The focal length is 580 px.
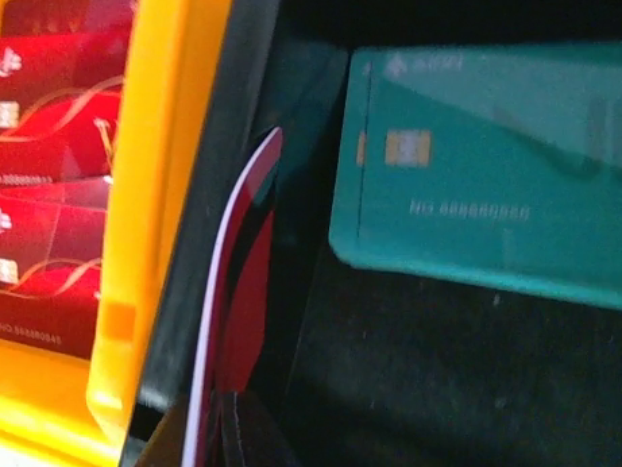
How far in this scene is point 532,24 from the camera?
0.488 ft

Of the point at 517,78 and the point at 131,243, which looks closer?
the point at 131,243

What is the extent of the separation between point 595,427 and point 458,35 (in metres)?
0.103

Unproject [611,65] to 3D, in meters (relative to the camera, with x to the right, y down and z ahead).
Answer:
(0.068, -0.039, 0.144)

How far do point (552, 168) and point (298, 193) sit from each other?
0.059 meters

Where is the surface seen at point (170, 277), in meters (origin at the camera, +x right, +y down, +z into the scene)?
(-0.029, 0.009, 0.115)

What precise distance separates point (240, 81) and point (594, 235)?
0.089m

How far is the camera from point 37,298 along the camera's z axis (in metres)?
0.180

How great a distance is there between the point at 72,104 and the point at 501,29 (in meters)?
0.125

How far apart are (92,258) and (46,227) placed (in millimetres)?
21

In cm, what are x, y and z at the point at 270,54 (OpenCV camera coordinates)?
(-0.8, -3.6, 11.5)

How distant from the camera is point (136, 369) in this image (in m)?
0.118

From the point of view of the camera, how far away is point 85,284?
17.3cm

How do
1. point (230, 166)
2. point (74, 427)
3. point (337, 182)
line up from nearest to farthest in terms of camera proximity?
point (230, 166)
point (74, 427)
point (337, 182)

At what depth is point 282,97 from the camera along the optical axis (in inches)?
4.91

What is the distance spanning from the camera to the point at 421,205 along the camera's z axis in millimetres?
155

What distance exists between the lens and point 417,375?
0.542 ft

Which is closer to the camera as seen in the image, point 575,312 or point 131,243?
point 131,243

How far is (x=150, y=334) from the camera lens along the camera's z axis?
0.385ft

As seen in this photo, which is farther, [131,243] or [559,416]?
[559,416]

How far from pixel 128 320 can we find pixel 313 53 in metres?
0.073

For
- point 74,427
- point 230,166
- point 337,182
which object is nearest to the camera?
point 230,166

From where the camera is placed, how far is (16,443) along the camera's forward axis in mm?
149
